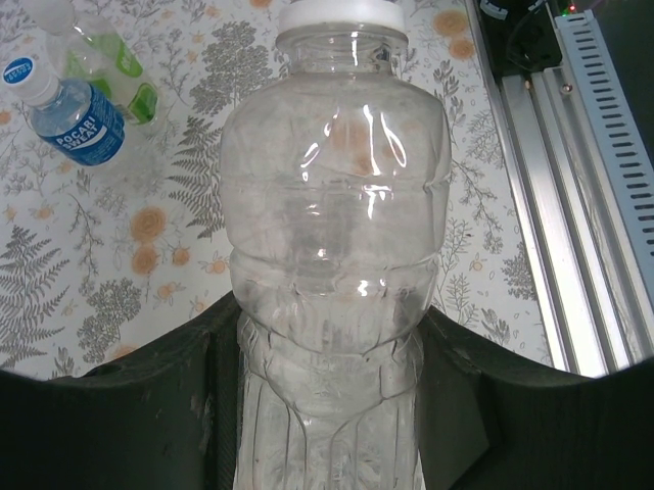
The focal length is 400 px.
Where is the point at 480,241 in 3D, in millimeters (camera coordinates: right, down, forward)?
(146, -4, 370)

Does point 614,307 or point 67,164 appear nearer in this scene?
point 614,307

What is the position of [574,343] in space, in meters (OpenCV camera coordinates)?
(0.210, 0.082, 0.331)

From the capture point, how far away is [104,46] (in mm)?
371

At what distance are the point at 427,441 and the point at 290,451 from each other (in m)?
0.035

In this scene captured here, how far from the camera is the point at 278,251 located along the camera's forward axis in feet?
0.283

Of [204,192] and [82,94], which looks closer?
[82,94]

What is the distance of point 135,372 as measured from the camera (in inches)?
2.89

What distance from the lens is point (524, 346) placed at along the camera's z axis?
0.335 m

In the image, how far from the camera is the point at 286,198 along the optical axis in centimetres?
8.4

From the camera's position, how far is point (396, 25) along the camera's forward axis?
0.086 metres

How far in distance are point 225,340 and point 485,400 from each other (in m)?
0.068

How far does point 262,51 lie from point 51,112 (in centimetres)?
25.3

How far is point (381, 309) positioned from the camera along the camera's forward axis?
0.086m

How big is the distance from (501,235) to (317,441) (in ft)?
1.080

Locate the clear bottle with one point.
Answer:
(337, 204)

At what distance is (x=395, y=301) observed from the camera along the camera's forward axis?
8.7 cm

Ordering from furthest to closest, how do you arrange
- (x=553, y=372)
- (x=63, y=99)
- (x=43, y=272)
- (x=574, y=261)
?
(x=43, y=272) → (x=574, y=261) → (x=63, y=99) → (x=553, y=372)
